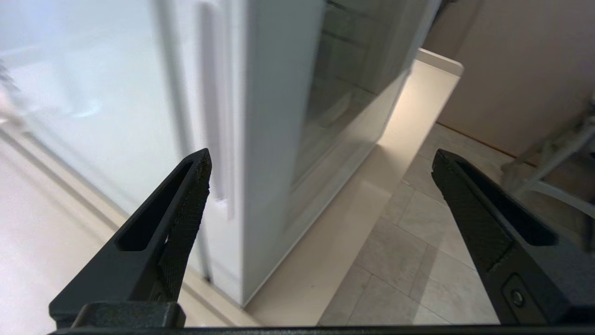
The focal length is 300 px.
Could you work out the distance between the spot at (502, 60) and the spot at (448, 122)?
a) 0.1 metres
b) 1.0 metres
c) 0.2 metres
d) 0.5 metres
d

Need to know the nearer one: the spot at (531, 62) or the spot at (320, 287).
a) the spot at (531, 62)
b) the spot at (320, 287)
b

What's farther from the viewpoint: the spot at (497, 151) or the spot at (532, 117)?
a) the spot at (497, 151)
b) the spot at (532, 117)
a

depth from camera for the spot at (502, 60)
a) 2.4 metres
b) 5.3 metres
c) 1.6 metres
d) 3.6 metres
c

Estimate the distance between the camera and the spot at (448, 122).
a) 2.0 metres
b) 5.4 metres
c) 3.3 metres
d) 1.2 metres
a

